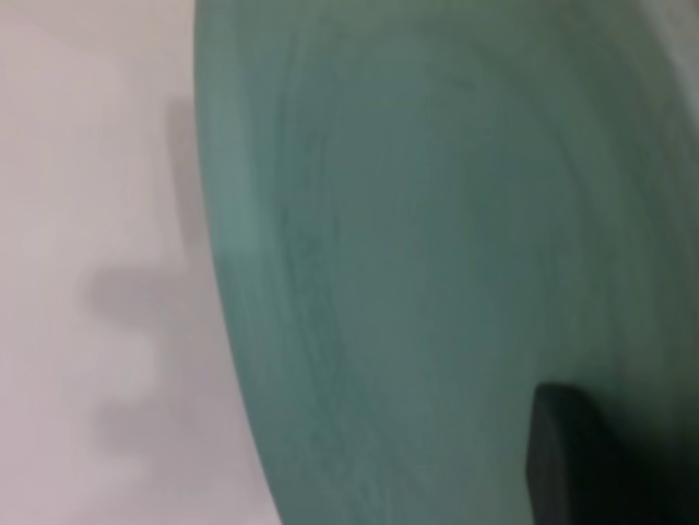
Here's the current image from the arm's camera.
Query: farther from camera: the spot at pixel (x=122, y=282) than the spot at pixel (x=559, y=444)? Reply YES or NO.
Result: YES
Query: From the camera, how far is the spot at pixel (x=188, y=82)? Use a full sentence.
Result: Looking through the camera, the spot at pixel (x=188, y=82) is about 0.359 m away.
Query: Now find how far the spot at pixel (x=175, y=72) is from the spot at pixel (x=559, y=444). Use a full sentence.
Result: The segment joining the spot at pixel (x=559, y=444) and the spot at pixel (x=175, y=72) has a length of 0.310 m.
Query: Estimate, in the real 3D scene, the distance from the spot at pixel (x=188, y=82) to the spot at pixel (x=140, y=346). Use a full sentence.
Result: Between the spot at pixel (x=188, y=82) and the spot at pixel (x=140, y=346), the distance is 0.143 m.
